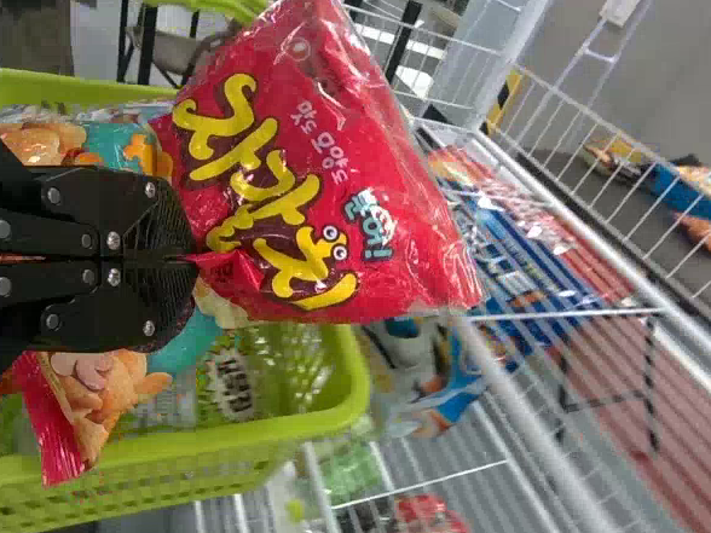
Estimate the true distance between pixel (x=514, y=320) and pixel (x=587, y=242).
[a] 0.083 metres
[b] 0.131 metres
b
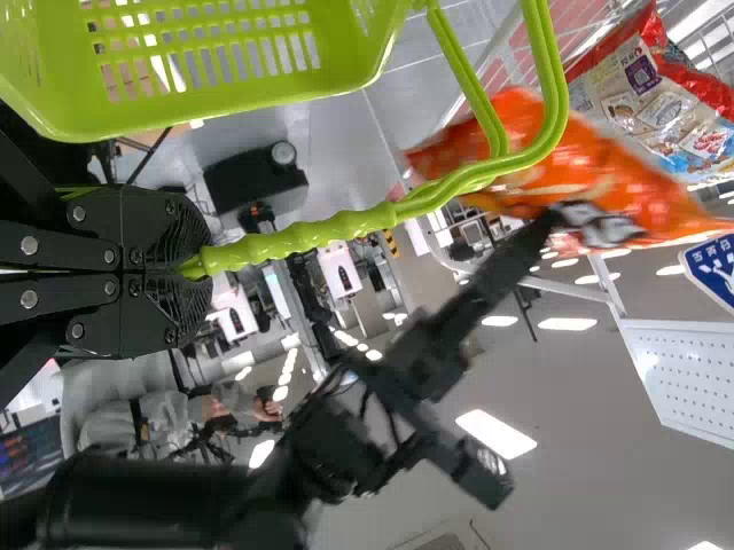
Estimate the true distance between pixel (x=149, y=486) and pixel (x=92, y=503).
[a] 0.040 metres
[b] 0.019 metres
a
